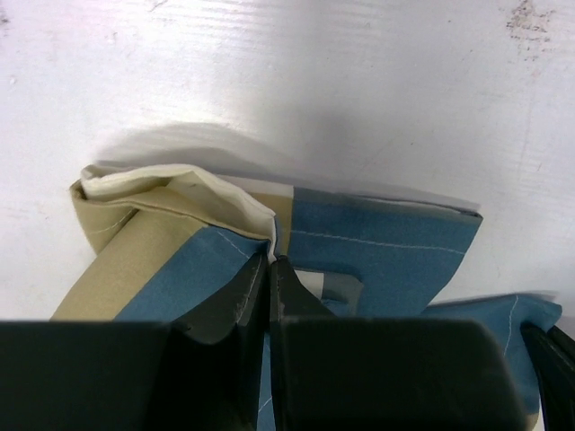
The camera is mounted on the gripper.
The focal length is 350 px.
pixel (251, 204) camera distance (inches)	6
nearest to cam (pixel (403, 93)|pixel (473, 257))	pixel (403, 93)
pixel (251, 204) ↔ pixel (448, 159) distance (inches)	3
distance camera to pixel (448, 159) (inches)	6
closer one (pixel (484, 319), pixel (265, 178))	pixel (265, 178)
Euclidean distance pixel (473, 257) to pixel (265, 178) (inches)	4
